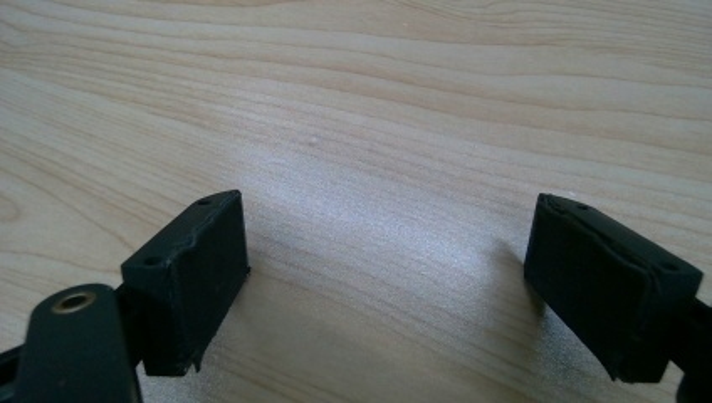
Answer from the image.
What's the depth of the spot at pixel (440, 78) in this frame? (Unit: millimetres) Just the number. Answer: 135
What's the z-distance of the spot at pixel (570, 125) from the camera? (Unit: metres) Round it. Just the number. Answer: 0.13
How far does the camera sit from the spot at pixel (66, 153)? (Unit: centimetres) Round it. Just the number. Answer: 12
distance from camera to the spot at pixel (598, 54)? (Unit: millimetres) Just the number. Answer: 141
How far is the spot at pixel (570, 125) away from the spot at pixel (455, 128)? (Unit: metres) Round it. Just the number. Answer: 0.04
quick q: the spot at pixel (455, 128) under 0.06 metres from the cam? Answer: nope
